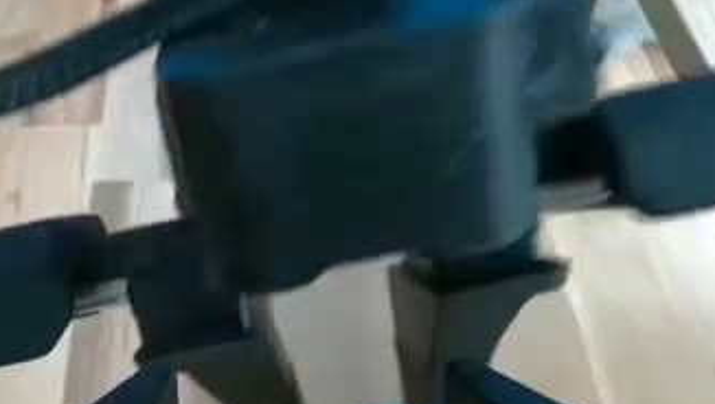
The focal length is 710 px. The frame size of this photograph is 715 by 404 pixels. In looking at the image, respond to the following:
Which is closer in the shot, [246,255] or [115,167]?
[246,255]

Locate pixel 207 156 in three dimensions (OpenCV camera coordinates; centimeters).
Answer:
(-2.0, -0.6, 9.2)

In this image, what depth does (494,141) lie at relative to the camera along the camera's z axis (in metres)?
0.100

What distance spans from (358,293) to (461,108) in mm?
232

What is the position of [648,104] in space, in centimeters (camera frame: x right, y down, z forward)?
(5.9, -2.0, 15.9)

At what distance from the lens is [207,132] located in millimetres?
91

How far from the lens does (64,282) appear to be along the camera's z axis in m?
0.132

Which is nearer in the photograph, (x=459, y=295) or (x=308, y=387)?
(x=459, y=295)

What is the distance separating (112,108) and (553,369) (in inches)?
10.14

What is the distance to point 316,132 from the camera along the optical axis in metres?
0.094

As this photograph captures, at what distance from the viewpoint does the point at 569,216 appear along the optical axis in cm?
36.5

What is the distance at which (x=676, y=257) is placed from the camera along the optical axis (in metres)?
0.357

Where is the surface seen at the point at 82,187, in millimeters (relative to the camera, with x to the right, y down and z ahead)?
(-138, -8, 342)

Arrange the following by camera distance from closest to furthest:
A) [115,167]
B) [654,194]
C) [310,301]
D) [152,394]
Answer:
[152,394], [654,194], [310,301], [115,167]

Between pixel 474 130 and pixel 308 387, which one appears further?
pixel 308 387

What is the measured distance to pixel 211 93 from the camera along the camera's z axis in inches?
3.54

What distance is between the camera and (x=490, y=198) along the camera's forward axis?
0.102 m

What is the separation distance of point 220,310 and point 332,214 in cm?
6.2

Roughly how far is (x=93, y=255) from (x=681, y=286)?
286 mm

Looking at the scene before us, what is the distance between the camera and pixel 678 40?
22.3cm

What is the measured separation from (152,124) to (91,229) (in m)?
0.237

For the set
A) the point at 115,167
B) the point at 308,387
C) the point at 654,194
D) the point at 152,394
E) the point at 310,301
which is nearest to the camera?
the point at 152,394

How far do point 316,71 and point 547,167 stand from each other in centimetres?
9.8
